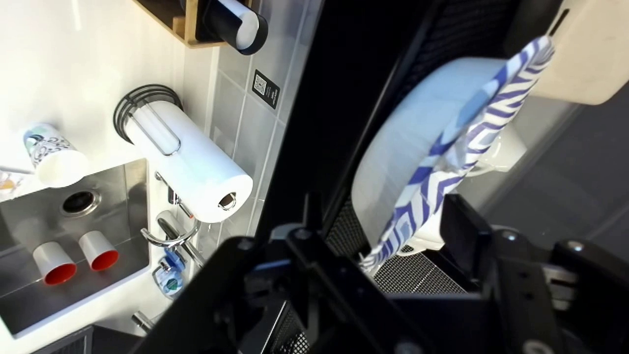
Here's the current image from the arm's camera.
How wide does the patterned cup measure, in cm?
=> 8.3
